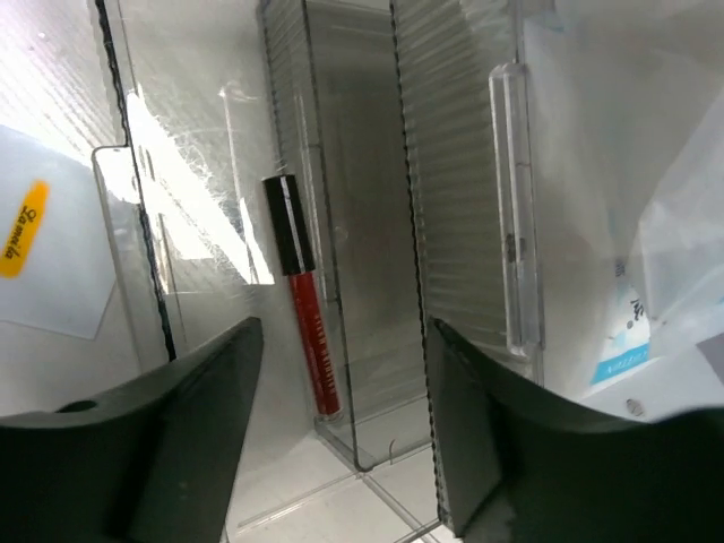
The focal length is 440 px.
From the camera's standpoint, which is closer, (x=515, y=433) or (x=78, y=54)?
(x=515, y=433)

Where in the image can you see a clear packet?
(668, 272)

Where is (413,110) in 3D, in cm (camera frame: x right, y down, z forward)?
(1.7, -5.4, 14.3)

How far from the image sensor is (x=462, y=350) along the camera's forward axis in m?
0.112

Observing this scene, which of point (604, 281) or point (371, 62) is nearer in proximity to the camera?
point (604, 281)

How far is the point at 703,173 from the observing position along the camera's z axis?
0.333ft

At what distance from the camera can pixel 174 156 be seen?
213mm

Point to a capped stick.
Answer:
[306, 304]

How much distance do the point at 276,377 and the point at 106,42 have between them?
18.2 centimetres

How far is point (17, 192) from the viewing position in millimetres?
180

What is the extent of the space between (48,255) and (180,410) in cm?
14.9

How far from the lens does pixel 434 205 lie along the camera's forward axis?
14.1cm

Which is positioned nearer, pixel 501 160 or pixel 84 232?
pixel 501 160

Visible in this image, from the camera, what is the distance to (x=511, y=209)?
0.355ft

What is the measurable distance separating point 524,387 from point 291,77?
0.211m

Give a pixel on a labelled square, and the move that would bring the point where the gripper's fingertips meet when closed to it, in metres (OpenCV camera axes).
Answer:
(33,248), offset (-0.131, -0.029, 0.033)

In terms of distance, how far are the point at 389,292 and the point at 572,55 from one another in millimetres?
187

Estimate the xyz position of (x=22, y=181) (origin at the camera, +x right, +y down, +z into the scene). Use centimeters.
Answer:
(-14.1, -4.0, 18.1)

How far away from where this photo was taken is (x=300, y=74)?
0.241 meters

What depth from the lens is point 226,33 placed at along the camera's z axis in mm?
221
